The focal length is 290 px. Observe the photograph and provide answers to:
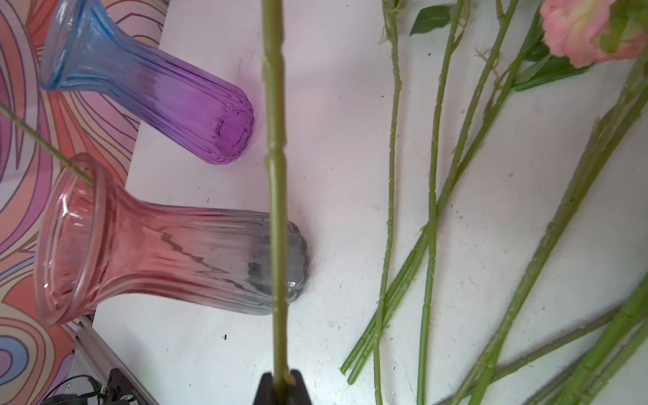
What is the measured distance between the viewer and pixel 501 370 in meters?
0.217

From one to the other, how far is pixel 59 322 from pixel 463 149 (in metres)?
0.304

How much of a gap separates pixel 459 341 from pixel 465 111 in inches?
6.87

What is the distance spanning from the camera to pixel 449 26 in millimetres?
297

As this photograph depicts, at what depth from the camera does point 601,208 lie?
0.721 ft

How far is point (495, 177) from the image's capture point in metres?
0.252

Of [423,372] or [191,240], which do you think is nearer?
[191,240]

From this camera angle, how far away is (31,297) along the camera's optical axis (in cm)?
50.0

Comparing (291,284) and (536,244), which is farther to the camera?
(291,284)

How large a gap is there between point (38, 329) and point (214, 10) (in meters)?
0.696

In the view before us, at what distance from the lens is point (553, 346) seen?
0.206 meters

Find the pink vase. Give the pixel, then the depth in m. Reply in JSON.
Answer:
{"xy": [155, 262], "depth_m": 0.178}

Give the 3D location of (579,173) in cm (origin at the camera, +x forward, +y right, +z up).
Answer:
(22.7, 16.5, 1.7)

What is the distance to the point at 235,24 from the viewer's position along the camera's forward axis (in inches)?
19.07

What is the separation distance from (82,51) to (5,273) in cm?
53.0

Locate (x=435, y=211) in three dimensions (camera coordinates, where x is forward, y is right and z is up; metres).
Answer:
(0.259, 0.088, -0.008)

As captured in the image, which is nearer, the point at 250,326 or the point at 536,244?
the point at 536,244

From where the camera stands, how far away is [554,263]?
0.734 feet
